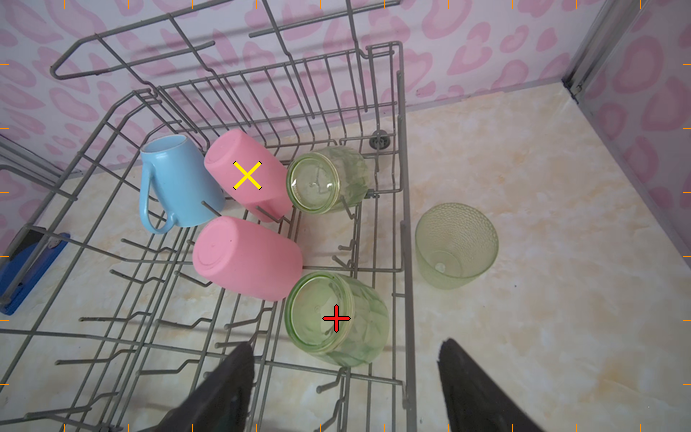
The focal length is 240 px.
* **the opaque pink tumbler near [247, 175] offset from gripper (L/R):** left by 11 centimetres
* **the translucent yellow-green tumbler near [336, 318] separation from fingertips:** 10 centimetres
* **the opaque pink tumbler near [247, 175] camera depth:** 28 centimetres
